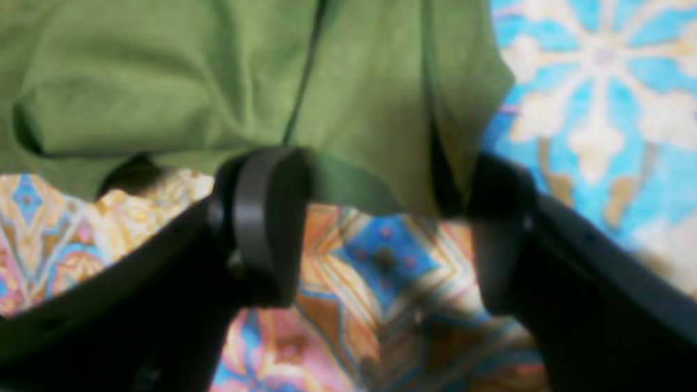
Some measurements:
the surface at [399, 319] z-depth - 133 millimeters.
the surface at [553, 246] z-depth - 71 millimeters.
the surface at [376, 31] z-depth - 109 millimeters.
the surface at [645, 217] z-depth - 94 millimeters.
